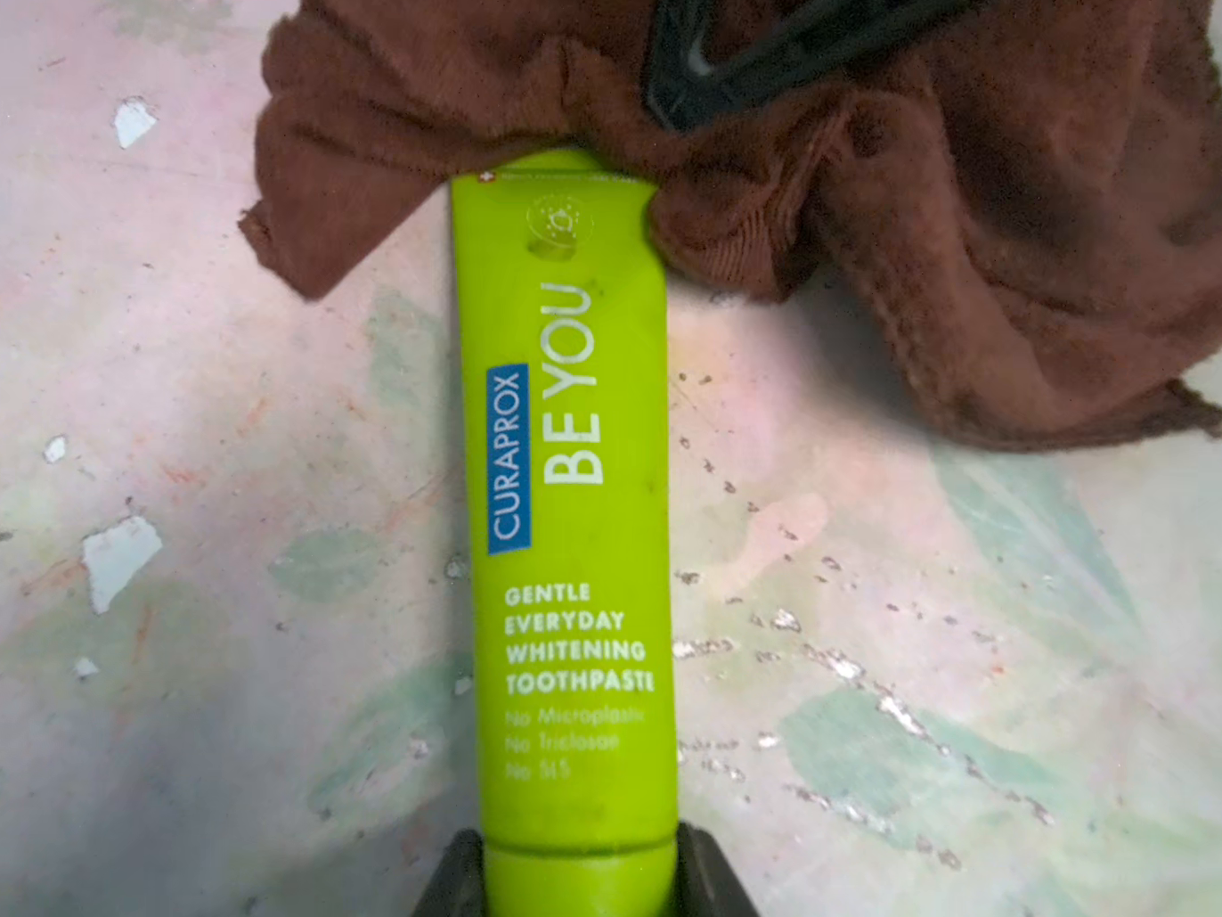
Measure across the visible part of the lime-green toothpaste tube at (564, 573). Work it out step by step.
Physical span ≈ 3.1 cm
Edge pixels: (473, 577), (669, 570)
Span in pixels = sqrt((669 - 473)^2 + (577 - 570)^2) = 196 px
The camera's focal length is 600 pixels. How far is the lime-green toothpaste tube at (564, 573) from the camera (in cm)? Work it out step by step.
Distance from the camera = focal length * physical span / span in pixels = 600 * 3.1 / 196 = 9.5 cm
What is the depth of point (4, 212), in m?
0.126
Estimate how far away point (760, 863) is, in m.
0.099
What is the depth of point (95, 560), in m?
0.109
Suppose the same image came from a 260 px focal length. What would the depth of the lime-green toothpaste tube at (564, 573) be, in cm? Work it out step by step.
Distance from the camera = focal length * physical span / span in pixels = 260 * 3.1 / 196 = 4.1 cm
